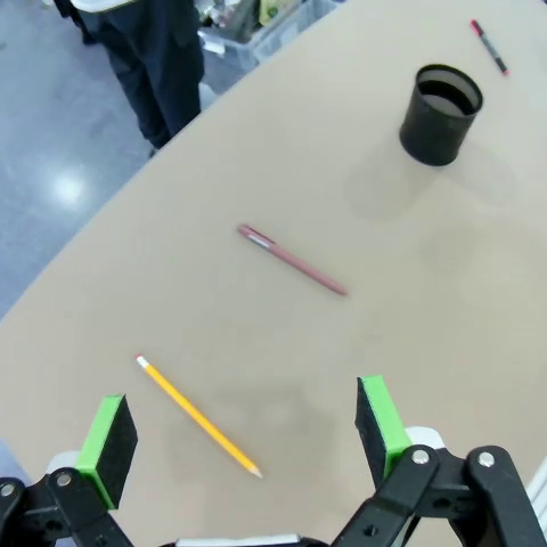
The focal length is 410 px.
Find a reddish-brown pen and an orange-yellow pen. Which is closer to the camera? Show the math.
Reddish-brown pen: pixel (292, 258), depth ~ 44.7 cm
Orange-yellow pen: pixel (197, 415), depth ~ 40.6 cm
Comparison: 40.6 < 44.7
Answer: orange-yellow pen
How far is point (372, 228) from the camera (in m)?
0.45
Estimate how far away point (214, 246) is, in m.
0.47
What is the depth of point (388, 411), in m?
0.11
